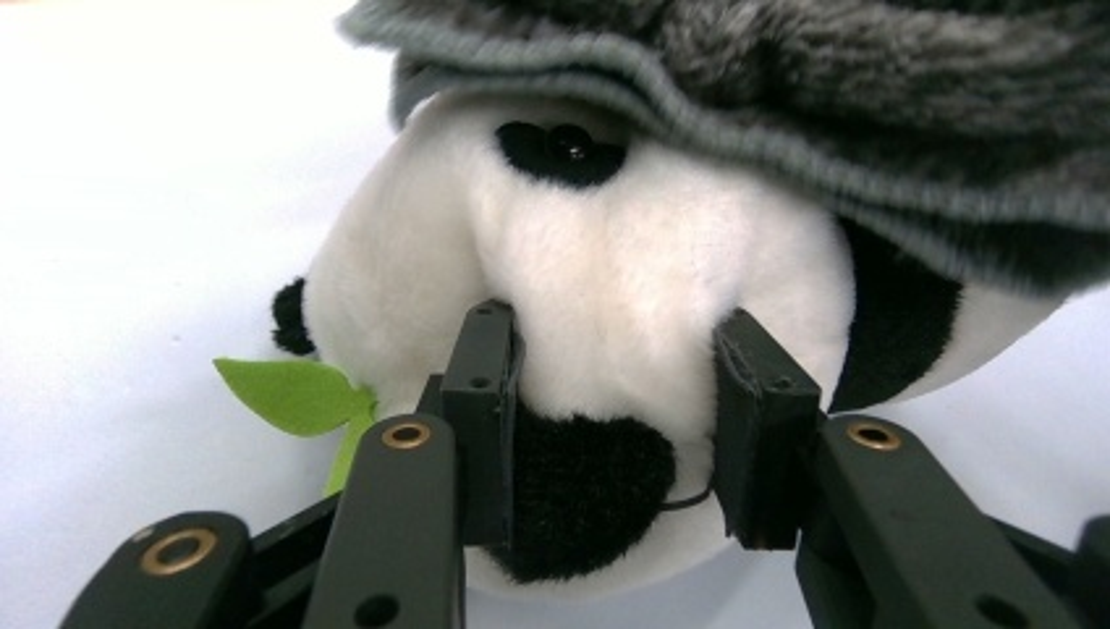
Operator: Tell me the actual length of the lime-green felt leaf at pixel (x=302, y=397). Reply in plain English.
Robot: The maximum extent of the lime-green felt leaf at pixel (x=302, y=397) is roughly 2.8 centimeters.
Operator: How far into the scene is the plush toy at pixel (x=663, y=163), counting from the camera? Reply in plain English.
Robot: The plush toy at pixel (x=663, y=163) is at a depth of 8.6 centimeters.
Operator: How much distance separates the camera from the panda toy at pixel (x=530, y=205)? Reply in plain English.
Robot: The photo places the panda toy at pixel (x=530, y=205) at a depth of 8.5 centimeters.
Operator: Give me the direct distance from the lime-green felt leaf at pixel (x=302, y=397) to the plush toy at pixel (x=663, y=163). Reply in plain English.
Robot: From the lime-green felt leaf at pixel (x=302, y=397) to the plush toy at pixel (x=663, y=163) it is 8.7 centimeters.
